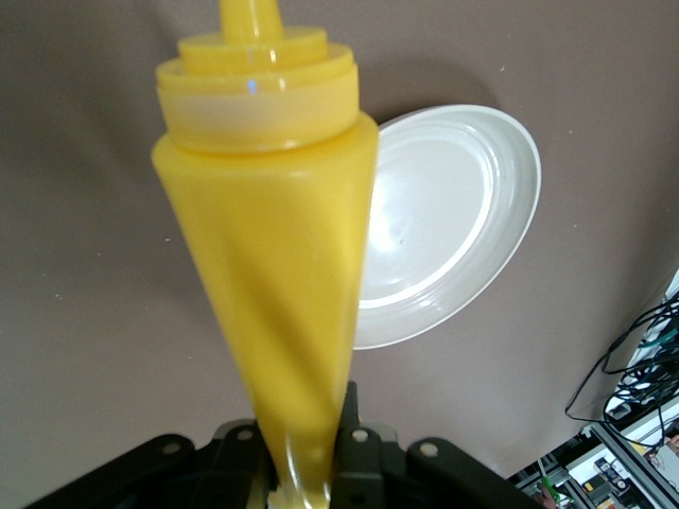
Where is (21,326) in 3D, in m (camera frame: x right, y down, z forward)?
(-0.179, 0.039, 0.228)

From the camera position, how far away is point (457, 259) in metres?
0.337

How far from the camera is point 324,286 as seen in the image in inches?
3.30

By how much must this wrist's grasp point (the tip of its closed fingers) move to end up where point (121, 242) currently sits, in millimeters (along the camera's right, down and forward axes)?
(-109, -67, 57)

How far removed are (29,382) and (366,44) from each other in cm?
28.2

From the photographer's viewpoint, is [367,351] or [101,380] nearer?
[101,380]

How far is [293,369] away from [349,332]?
0.108 ft

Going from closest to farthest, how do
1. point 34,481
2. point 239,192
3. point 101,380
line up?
point 239,192
point 101,380
point 34,481

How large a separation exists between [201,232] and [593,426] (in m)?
1.307

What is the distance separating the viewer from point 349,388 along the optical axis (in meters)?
0.152

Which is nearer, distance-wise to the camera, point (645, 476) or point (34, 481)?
point (34, 481)

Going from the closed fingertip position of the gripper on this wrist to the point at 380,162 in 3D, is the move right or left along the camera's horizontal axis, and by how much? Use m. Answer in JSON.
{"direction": "right", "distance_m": 0.033}

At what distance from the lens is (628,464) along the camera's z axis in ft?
3.371

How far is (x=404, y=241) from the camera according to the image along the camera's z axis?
0.302 m

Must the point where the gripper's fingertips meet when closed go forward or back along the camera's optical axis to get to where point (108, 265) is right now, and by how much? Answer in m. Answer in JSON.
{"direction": "forward", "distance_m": 0.063}

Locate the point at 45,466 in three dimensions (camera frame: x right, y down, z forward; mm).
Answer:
(-223, 158, 306)

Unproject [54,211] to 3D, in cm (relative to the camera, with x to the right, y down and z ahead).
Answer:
(-13.9, -2.2, 19.7)

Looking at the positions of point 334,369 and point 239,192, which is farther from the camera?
point 334,369

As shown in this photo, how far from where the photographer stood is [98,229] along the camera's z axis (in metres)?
0.211

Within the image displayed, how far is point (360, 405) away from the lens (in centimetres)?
45.2

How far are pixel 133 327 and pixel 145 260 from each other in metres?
0.054

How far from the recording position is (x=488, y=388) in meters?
0.579

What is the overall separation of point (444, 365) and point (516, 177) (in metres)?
0.256

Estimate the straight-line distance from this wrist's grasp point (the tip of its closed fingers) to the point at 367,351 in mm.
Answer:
230

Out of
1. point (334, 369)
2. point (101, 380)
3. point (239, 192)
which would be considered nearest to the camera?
point (239, 192)

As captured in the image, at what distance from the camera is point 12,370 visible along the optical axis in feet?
0.796
